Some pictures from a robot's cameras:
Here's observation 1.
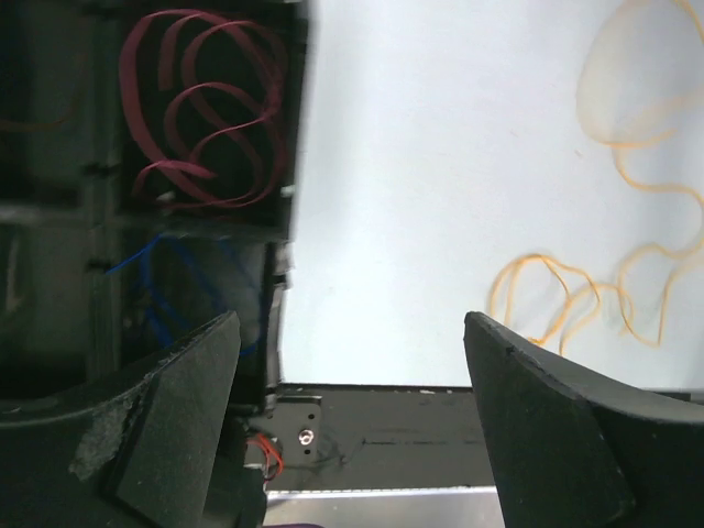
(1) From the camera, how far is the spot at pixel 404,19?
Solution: 344 mm.
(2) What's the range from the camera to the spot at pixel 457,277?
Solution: 414 mm.
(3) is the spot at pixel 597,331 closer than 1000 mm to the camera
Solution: Yes.
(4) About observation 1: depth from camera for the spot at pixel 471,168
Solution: 387 mm.
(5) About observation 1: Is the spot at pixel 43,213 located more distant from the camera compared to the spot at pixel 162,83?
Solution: No.
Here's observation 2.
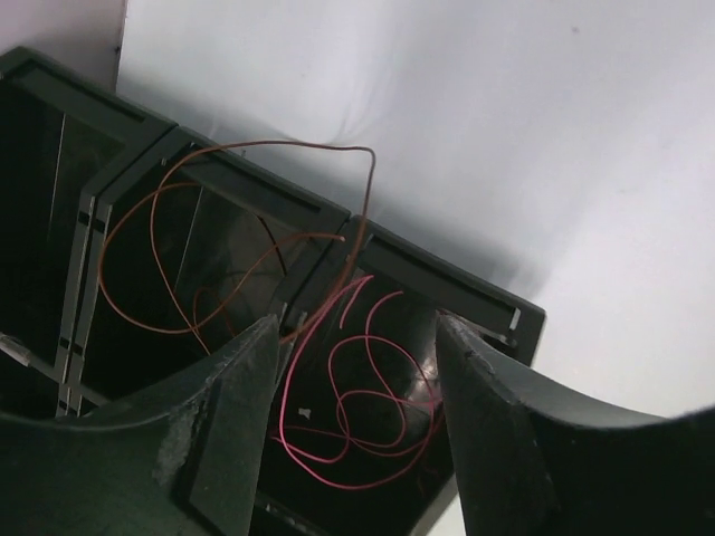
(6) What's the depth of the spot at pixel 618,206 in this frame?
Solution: 231 mm.
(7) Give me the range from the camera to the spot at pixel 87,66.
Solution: 310 mm.
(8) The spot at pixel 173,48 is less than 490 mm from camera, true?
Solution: Yes.
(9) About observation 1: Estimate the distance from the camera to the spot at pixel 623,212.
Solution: 428 mm.
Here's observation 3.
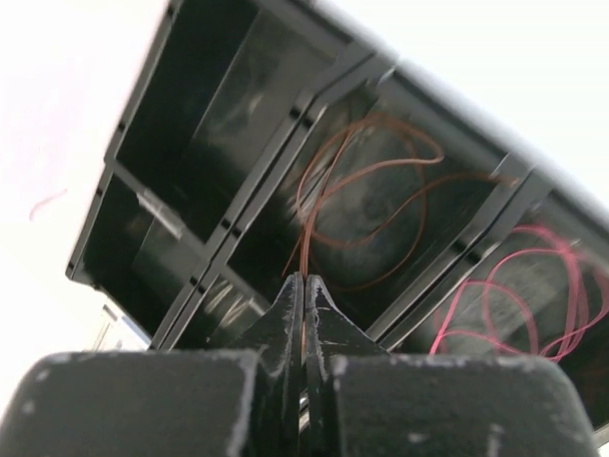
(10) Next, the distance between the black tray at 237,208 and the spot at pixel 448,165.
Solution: 151 mm.
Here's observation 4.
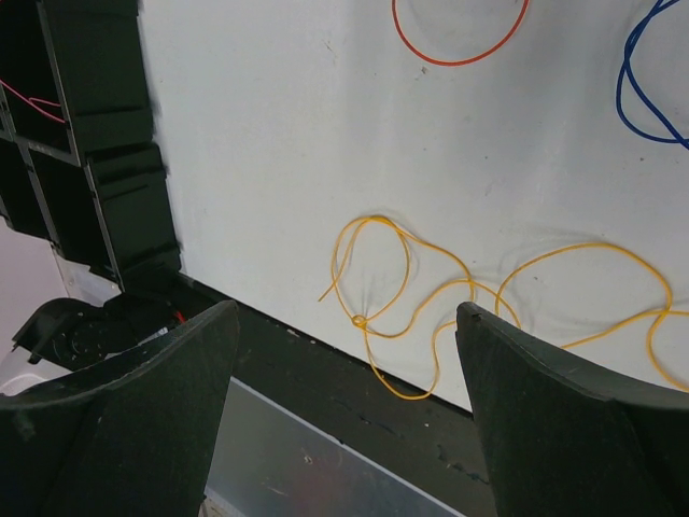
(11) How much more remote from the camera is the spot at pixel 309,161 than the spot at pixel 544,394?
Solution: 241 mm.
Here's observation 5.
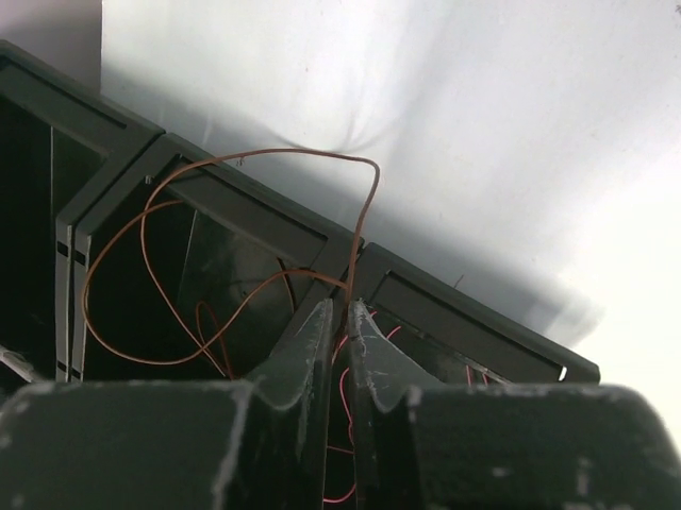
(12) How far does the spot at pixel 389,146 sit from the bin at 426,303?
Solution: 78 mm.
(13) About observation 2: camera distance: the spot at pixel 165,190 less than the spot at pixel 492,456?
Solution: No.
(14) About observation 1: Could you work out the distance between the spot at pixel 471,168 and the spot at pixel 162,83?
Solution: 263 mm.
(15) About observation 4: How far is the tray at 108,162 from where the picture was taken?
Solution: 376 mm.
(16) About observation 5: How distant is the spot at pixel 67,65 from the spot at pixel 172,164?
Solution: 118 mm.
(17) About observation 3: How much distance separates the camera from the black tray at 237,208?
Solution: 262 mm.
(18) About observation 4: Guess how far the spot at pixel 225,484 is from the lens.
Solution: 704 mm.
